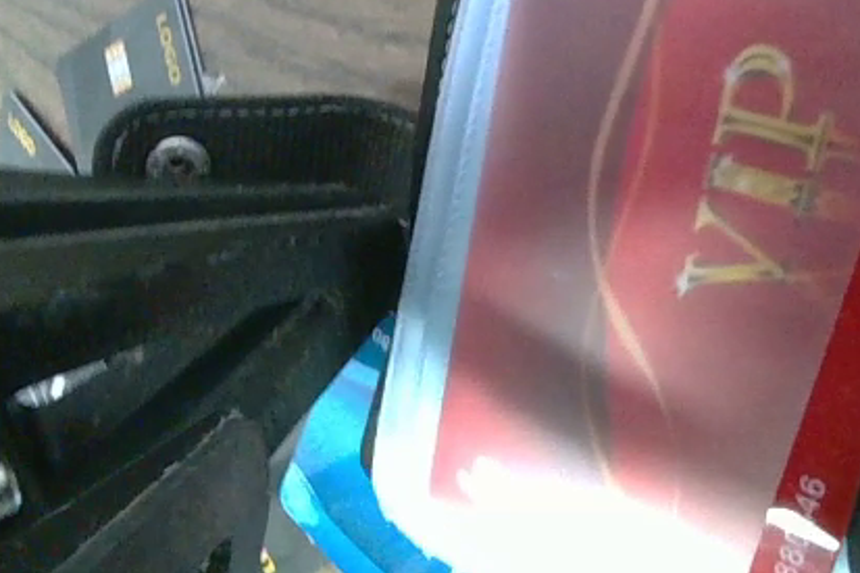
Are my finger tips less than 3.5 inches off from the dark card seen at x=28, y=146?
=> No.
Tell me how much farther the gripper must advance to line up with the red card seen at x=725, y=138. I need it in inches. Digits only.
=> 0.5
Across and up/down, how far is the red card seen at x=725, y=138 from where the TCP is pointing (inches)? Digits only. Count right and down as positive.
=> [+0.7, -1.4]
